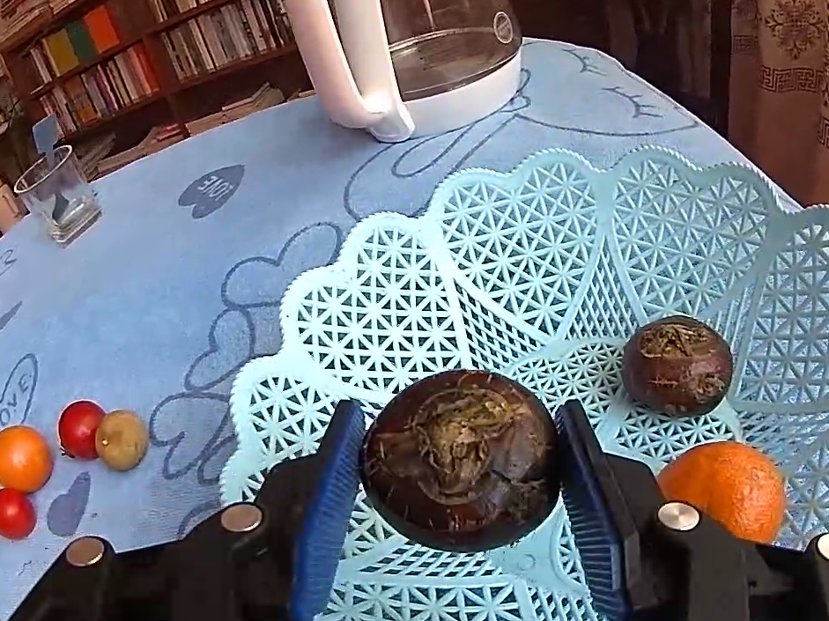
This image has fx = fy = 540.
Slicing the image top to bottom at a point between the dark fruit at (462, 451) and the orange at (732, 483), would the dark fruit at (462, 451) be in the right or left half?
left

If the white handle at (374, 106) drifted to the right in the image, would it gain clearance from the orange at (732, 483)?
no

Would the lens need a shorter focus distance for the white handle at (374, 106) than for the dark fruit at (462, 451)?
no

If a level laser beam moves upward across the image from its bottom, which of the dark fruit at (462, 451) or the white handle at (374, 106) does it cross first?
the dark fruit

